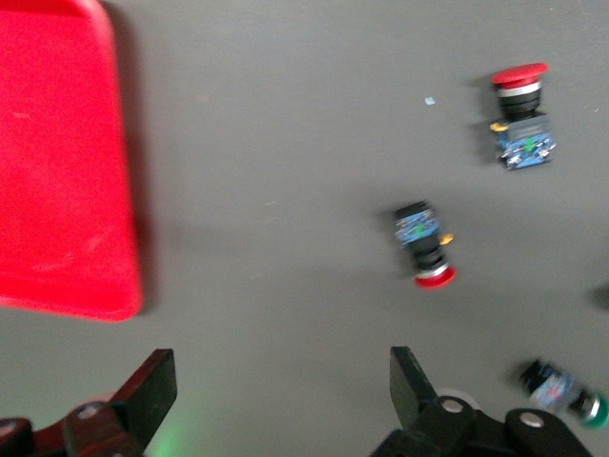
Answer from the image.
> Is the gripper's horizontal pixel coordinate larger or smaller than the red-capped button at column 517, row 76's, when x is measured from the left edge of the camera image?
Smaller
> When listing objects in order starting from the image's left edge, does the red-capped button at column 517, row 76 come after or before the gripper?
After
